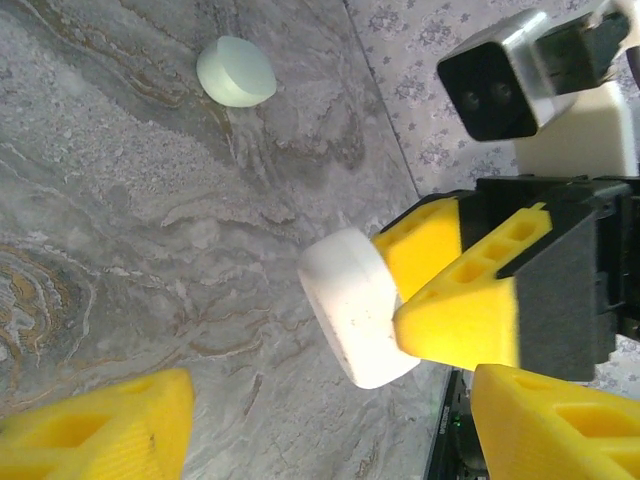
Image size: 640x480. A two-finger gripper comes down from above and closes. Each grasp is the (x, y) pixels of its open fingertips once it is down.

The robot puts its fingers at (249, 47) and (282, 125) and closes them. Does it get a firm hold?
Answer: No

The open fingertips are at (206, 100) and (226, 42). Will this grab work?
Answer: Yes

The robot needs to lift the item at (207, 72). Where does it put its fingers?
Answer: [[212, 37], [246, 123]]

